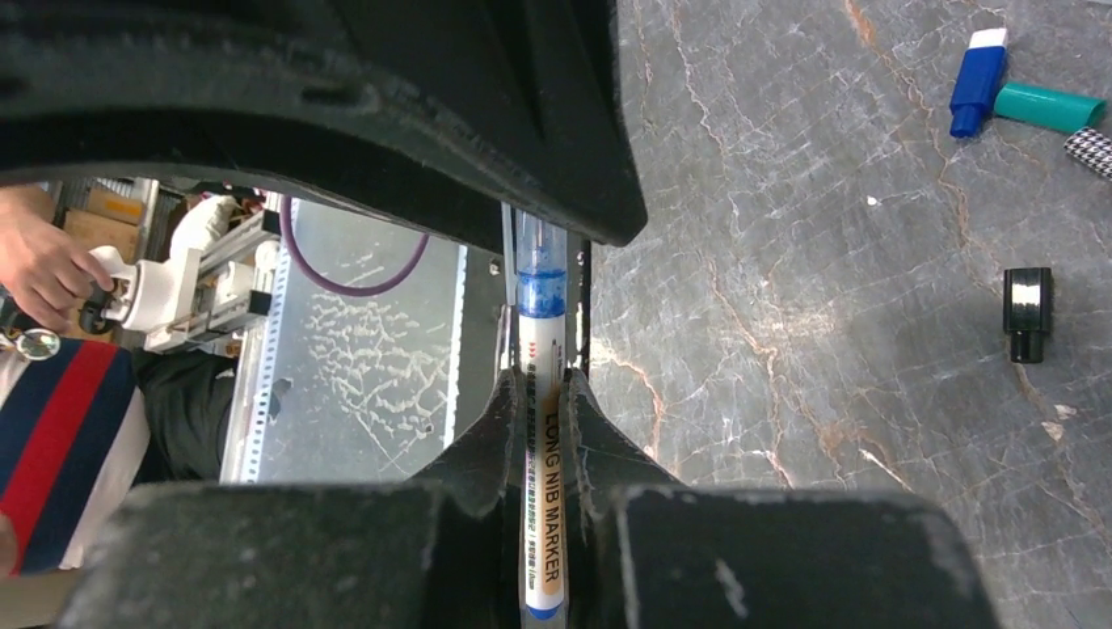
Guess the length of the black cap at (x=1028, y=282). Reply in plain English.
Around 33 mm long.
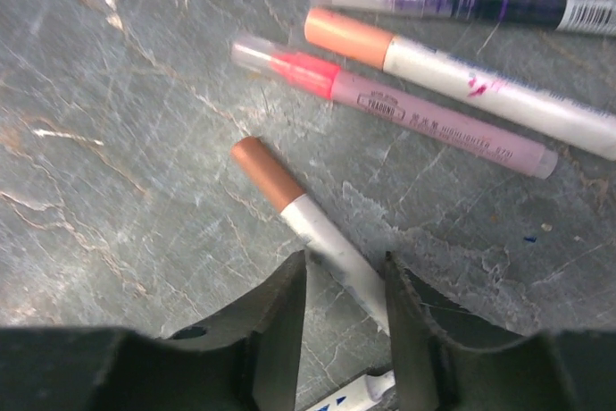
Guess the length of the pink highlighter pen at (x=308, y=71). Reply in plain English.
Around 123 mm long.
